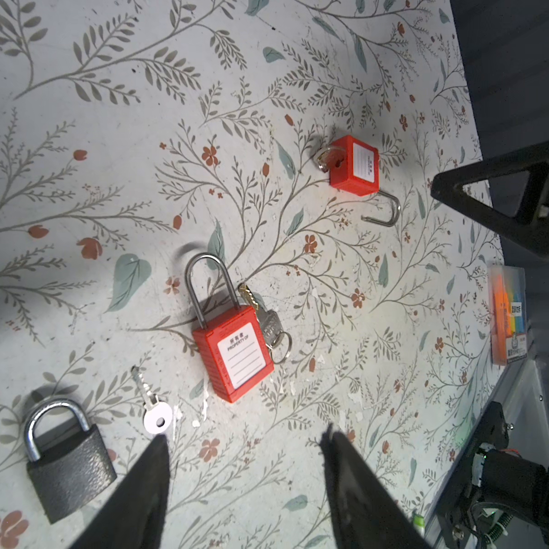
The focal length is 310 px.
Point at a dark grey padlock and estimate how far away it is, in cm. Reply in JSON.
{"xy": [71, 471], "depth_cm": 14.7}
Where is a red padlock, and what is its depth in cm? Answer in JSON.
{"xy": [230, 341], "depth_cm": 19.1}
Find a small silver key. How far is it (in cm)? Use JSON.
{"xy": [269, 321], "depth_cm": 23.3}
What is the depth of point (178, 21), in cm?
20.2
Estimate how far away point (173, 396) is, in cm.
19.0
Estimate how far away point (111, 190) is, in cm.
17.5
